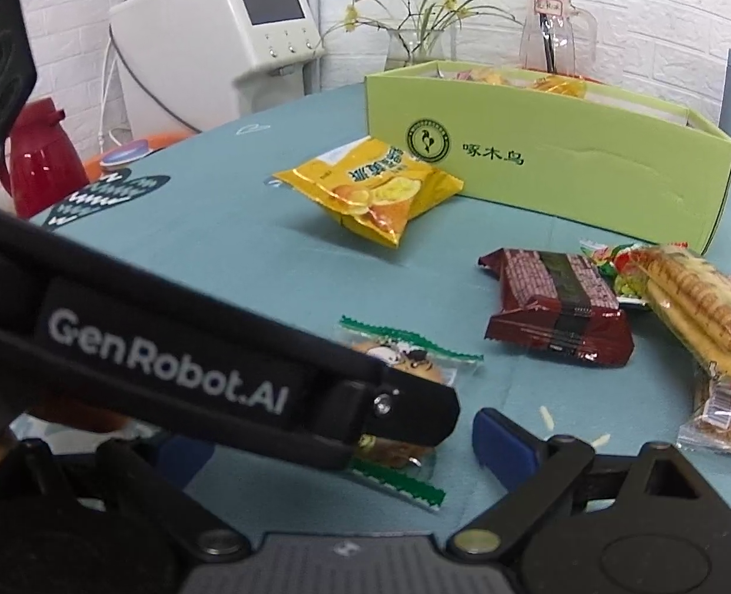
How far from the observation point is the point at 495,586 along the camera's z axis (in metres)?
0.05

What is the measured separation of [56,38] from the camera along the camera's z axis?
72.0 cm

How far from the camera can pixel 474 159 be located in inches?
12.20

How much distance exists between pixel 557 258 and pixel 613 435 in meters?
0.10

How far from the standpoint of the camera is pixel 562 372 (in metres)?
0.18

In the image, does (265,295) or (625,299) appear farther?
(265,295)

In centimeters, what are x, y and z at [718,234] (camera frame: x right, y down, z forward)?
(31.2, -5.7, 29.0)

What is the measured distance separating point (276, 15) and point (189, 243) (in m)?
0.66

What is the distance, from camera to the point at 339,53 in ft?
2.74

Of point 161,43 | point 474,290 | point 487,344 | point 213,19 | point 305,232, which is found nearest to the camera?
point 487,344

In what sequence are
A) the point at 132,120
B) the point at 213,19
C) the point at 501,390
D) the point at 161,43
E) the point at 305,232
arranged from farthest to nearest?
1. the point at 132,120
2. the point at 161,43
3. the point at 213,19
4. the point at 305,232
5. the point at 501,390

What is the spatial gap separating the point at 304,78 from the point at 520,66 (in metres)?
0.49

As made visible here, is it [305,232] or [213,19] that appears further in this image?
[213,19]

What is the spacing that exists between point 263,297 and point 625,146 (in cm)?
25.3

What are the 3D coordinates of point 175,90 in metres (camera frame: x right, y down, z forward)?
(-0.398, -0.440, 0.795)

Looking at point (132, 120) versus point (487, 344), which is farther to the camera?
point (132, 120)

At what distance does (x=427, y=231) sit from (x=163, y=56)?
80.8 cm

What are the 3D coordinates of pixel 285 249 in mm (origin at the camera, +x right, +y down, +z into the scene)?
(-51, -30, 275)

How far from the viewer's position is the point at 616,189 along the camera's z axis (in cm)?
26.5

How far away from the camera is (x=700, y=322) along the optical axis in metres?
0.15

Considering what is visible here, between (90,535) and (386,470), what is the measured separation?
98mm

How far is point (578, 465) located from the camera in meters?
0.08

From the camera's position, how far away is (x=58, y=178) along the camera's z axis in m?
0.50
